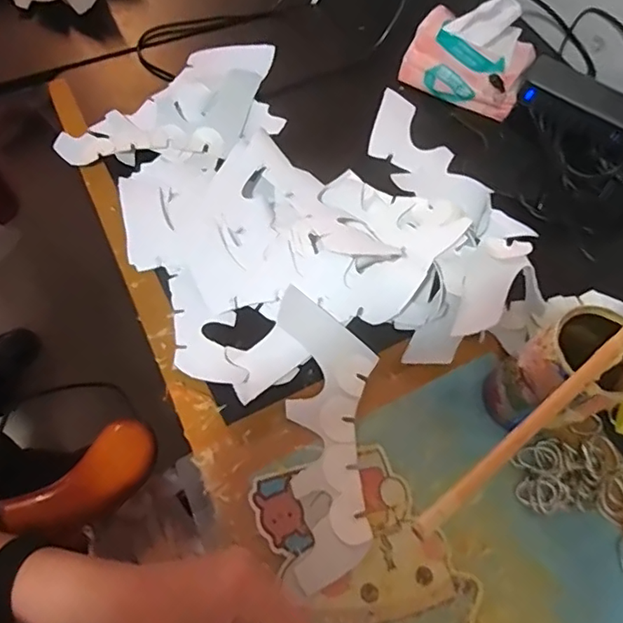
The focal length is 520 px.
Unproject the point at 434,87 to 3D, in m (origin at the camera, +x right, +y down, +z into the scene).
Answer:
(0.138, -0.259, 0.607)

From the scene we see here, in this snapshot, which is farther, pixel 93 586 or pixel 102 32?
pixel 102 32

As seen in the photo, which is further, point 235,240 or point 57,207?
point 57,207

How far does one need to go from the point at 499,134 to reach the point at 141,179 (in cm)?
39.5

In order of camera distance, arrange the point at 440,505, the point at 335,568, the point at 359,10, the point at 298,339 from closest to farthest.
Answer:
the point at 440,505, the point at 335,568, the point at 298,339, the point at 359,10

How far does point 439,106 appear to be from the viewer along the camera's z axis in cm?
62.0

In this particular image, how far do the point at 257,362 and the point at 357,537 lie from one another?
0.155m

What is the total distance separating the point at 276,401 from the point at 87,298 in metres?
0.914

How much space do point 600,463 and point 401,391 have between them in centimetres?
16.2

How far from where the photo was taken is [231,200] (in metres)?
0.491

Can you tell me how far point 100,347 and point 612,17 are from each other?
1104 mm

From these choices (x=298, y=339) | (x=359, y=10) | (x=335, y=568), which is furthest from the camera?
(x=359, y=10)

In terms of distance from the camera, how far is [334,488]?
0.418 metres

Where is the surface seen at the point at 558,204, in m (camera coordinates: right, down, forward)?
(0.245, -0.109, 0.548)

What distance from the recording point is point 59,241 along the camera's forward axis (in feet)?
3.986

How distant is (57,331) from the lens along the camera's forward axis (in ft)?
3.902

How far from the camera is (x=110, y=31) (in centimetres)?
60.9

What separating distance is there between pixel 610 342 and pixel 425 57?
38.9cm

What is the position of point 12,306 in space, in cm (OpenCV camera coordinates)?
(-72.0, -1.3, 119.3)

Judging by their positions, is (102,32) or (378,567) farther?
(102,32)

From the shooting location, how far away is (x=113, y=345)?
3.923 ft

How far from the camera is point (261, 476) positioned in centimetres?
41.7

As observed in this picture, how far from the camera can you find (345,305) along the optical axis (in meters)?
0.467
